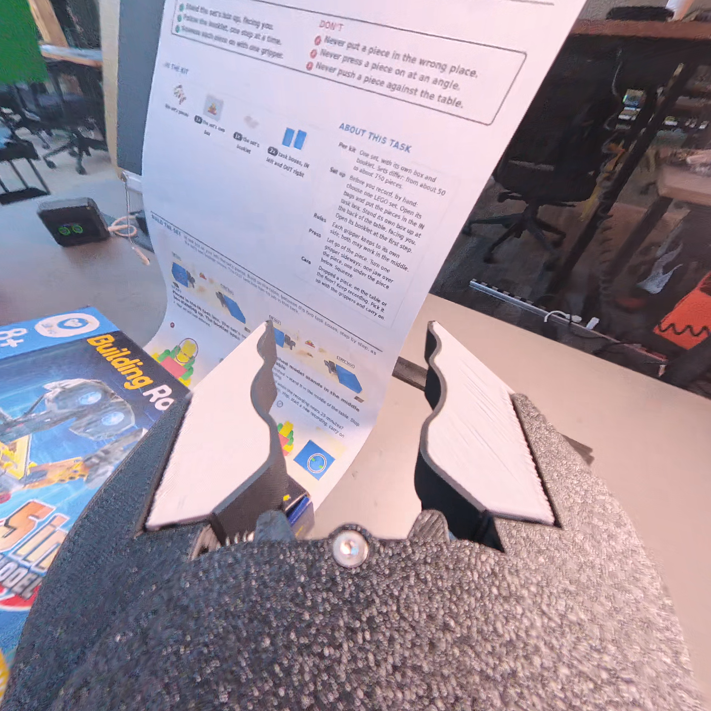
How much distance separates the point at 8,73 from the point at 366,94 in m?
0.57

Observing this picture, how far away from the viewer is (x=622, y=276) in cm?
173.7

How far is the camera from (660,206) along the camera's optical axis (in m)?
1.28

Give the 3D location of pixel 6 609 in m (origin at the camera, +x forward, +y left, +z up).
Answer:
(0.130, 0.150, -0.109)

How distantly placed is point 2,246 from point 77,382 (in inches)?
20.02

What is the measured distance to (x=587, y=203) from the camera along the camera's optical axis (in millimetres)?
2244

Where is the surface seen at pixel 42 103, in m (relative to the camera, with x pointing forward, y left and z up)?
(2.348, 2.456, 1.976)

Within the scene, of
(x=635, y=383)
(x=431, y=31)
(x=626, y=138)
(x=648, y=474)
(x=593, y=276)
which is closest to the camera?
(x=431, y=31)

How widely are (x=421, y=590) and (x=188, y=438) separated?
0.06 m

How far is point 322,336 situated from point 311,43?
0.18 m

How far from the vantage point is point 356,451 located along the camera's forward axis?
0.912 ft

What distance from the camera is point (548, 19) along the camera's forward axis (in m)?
0.13

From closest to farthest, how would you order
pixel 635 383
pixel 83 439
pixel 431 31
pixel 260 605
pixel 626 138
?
1. pixel 260 605
2. pixel 431 31
3. pixel 83 439
4. pixel 635 383
5. pixel 626 138

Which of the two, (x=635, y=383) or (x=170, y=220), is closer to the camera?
(x=170, y=220)

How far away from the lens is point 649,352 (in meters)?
1.39

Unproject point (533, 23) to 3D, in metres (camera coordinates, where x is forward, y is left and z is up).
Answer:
(0.133, -0.078, 0.145)

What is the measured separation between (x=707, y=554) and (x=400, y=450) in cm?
24.0

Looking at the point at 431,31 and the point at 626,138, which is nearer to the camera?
the point at 431,31

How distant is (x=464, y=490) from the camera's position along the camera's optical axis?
0.07 meters

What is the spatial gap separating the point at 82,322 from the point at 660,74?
1.62 meters

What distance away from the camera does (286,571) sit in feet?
0.16

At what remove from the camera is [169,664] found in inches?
1.57

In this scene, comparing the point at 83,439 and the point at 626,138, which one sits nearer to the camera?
the point at 83,439
